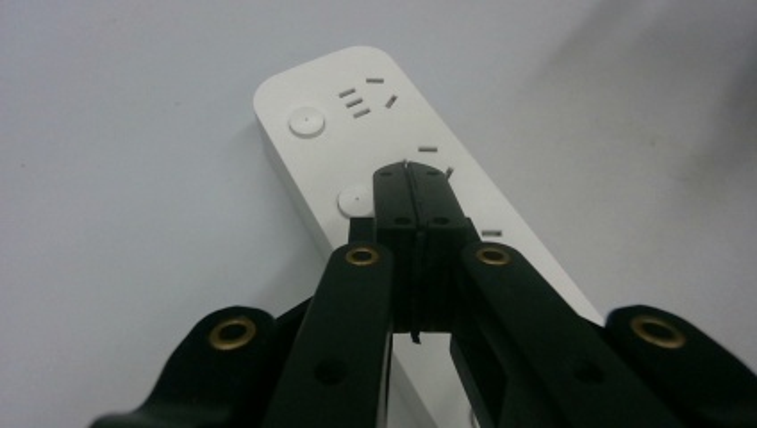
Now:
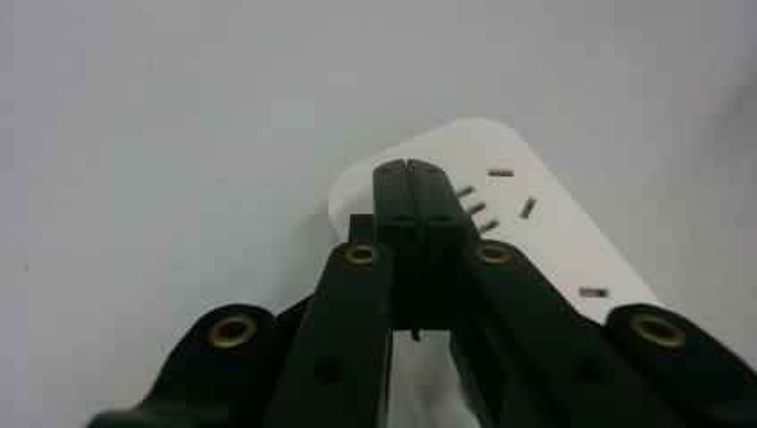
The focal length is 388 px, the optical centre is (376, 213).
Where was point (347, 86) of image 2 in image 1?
[276, 34]
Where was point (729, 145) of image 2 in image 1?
[557, 76]
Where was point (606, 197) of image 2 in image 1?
[465, 111]
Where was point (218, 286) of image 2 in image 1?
[173, 174]
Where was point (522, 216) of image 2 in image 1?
[385, 107]
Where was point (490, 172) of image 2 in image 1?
[367, 80]
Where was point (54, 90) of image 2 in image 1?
[23, 34]
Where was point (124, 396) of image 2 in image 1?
[103, 247]
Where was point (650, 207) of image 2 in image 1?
[496, 117]
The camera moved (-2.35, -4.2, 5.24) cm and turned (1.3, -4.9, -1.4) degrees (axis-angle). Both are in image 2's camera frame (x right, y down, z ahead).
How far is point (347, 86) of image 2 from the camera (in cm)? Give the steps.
In image 1: (276, 34)
Lens distortion: small
Without the rotation = (276, 34) rotated by (-1.3, 4.9, 1.4) degrees = (316, 46)
Disparity in y = 46 - 86 = -40 px
Pixels from centre = 46 - 213 = -167 px
Depth = (focal length · move down - pixels from centre · move ahead) / disparity = (388 · (-4.2) - (-167) · 5.24) / (-40) = (-1629.6 - (-875.08)) / (-40) = -754.52 / (-40) = 18.9 cm
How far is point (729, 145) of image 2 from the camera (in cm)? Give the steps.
In image 1: (557, 76)
Lens distortion: small
Without the rotation = (557, 76) rotated by (-1.3, 4.9, 1.4) degrees = (601, 85)
Disparity in x = 601 - 729 = -128 px
Pixels from centre = 601 - 376 = 225 px
Depth = (focal length · move right - pixels from centre · move ahead) / disparity = (388 · (-2.35) - 225 · 5.24) / (-128) = (-911.8 - 1179) / (-128) = -2090.8 / (-128) = 16.3 cm
